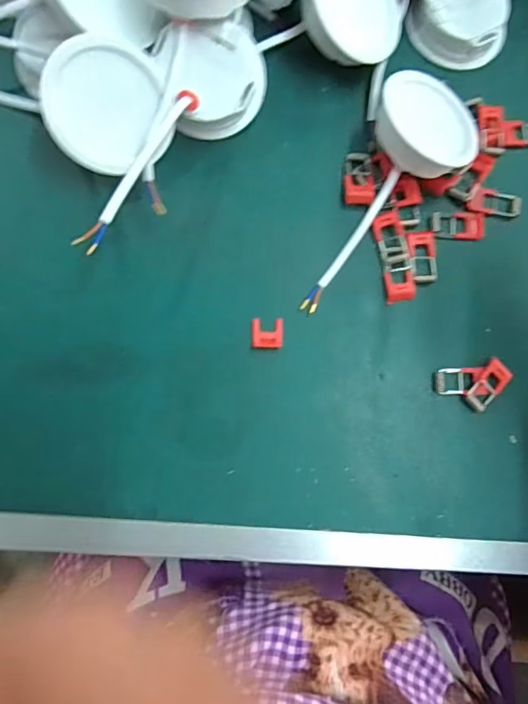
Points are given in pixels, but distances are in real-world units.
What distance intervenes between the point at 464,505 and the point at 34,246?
0.32 meters

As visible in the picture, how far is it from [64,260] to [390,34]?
267mm

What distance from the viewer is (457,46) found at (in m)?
0.36

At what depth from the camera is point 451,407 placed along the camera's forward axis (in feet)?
1.07

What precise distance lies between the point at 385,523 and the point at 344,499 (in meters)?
0.03

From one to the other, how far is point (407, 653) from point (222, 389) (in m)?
0.22

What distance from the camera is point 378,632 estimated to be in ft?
1.08

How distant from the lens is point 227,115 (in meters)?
0.33

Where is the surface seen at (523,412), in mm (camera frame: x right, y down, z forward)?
(176, 41, 329)

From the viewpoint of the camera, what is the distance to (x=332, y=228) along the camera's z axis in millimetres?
344

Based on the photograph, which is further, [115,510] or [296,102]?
[296,102]

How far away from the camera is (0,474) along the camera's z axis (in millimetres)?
317

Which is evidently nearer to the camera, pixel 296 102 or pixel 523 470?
pixel 523 470

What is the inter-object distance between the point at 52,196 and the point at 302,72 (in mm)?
187

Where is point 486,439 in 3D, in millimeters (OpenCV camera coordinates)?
(148, 59, 325)

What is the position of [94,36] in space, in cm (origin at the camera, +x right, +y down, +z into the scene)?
(-9.4, -17.7, 30.7)

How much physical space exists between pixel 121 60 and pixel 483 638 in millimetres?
486

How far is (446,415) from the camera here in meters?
0.33

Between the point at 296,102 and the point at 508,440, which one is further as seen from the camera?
the point at 296,102

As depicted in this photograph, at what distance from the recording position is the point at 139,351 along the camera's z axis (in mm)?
331

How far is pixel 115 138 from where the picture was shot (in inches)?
12.72
